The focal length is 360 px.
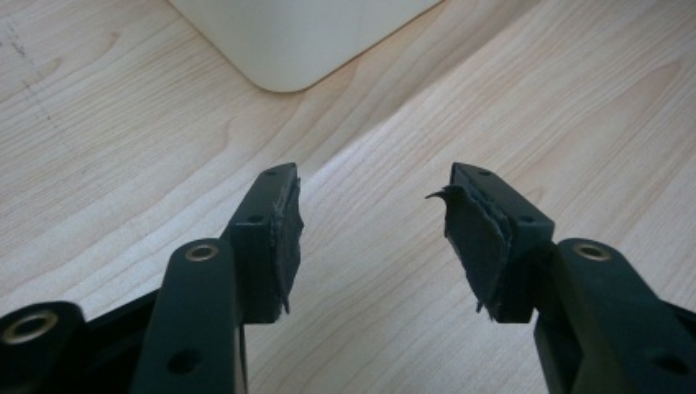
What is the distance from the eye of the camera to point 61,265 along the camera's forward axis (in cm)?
15.4

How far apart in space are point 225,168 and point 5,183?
10.3 centimetres

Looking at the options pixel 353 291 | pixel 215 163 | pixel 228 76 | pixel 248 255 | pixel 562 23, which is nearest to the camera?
pixel 248 255

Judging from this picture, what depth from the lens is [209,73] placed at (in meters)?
0.201

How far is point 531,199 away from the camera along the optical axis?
0.178m

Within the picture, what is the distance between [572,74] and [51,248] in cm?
29.1

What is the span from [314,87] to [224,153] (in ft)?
0.204

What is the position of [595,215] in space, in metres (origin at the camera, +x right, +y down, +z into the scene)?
(0.123, 0.009, 0.176)

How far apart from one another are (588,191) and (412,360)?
125mm

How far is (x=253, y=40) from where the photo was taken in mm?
160

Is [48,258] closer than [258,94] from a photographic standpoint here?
Yes

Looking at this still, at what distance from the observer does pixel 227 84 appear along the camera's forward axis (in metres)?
0.198

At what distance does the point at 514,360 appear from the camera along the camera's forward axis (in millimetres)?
146

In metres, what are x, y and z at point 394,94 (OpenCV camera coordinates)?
(0.026, -0.058, 0.201)

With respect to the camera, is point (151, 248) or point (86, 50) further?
point (86, 50)

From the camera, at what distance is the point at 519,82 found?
210 mm

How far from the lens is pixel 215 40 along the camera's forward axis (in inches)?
7.64

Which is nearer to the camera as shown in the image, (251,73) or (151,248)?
(151,248)

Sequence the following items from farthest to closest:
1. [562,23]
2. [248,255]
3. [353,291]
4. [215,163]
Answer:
[562,23] > [215,163] > [353,291] > [248,255]

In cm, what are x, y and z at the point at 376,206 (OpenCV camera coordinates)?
(1.4, 0.4, 17.2)

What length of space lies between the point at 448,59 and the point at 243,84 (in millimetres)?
122

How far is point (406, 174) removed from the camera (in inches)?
7.08

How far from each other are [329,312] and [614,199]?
0.155 metres
